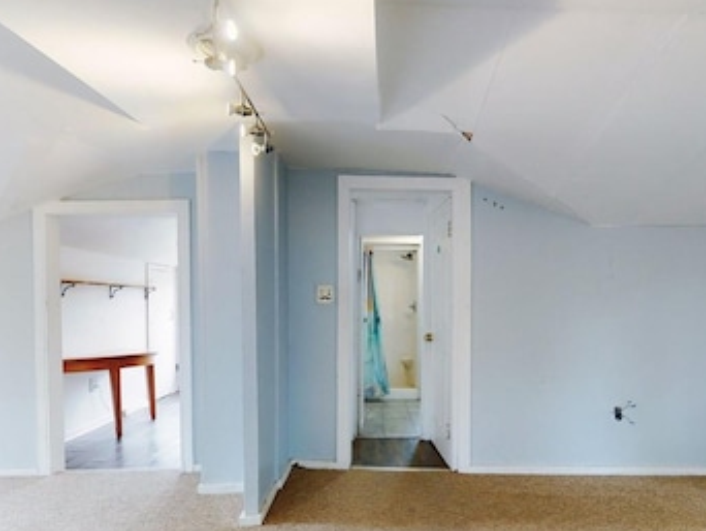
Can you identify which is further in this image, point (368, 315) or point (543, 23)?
point (368, 315)

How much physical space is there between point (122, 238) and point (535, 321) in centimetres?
361

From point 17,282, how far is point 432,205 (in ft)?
9.69

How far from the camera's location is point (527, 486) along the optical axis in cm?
268

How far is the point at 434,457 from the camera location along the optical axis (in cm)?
327

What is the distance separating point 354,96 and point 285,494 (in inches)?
86.1

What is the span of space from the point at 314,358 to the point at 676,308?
245cm

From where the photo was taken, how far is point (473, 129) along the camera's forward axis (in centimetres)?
244

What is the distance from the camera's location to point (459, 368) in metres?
3.02

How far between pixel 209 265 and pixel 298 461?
146 centimetres

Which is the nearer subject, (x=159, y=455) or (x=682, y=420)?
(x=682, y=420)

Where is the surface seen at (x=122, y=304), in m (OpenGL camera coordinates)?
(-2.44, -0.50, -5.05)

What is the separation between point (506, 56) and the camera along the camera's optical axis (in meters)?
1.97

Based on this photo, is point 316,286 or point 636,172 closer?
point 636,172

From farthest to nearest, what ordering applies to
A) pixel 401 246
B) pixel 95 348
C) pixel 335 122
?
pixel 401 246, pixel 95 348, pixel 335 122

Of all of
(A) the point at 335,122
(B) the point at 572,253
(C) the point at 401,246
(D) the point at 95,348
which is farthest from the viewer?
(C) the point at 401,246

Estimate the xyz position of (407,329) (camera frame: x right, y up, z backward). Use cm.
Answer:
(78, -96, -627)

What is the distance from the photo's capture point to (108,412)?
4.67 m

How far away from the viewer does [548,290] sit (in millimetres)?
3056

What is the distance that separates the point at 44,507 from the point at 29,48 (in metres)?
2.33

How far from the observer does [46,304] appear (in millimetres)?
3192

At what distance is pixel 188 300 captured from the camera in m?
3.05

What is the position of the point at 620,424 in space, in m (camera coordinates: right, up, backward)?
(1.82, -1.10, -2.91)
